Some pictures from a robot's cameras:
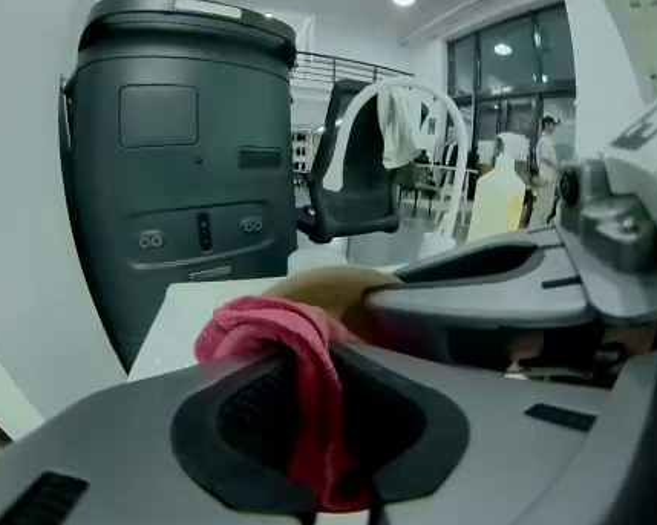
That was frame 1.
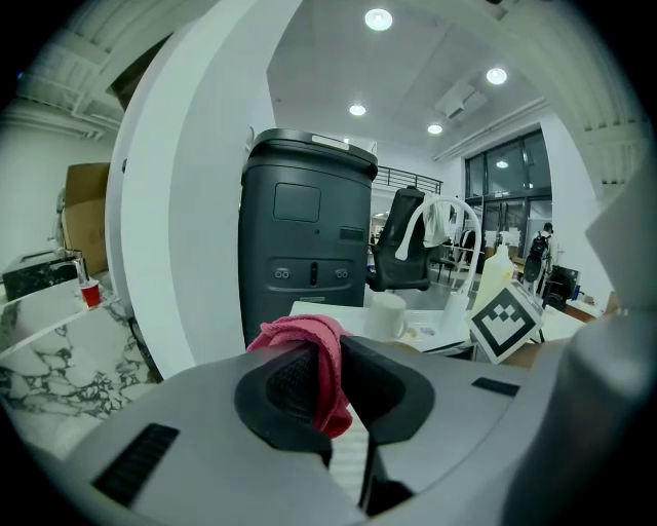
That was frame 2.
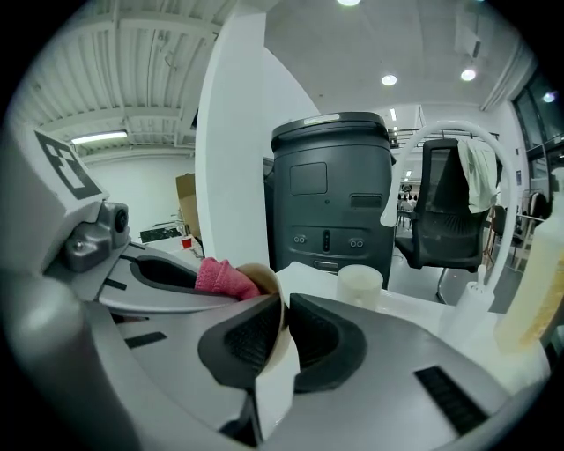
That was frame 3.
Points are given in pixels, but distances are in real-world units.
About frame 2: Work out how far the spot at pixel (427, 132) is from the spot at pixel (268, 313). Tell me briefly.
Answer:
About 278.3 inches apart.
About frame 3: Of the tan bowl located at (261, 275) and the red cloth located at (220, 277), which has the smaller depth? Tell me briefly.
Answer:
The red cloth sits closer.
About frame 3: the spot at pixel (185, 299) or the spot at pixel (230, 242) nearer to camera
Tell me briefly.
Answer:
The nearer one is the spot at pixel (185, 299).
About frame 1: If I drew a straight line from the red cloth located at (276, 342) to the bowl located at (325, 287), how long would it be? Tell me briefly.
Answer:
Roughly 1.8 inches.
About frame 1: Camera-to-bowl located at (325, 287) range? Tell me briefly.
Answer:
Around 5.1 inches.
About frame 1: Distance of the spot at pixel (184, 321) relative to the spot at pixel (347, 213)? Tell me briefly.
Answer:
That's roughly 30.3 inches.
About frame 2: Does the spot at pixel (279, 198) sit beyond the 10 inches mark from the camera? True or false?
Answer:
true
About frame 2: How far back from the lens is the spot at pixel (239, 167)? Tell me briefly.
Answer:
Close to 14.7 inches.
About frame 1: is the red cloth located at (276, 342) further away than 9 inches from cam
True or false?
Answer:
false
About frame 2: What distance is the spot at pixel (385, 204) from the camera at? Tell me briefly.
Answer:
Its depth is about 216.4 inches.
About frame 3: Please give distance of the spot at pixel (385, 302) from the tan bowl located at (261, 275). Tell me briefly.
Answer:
About 11.4 inches.
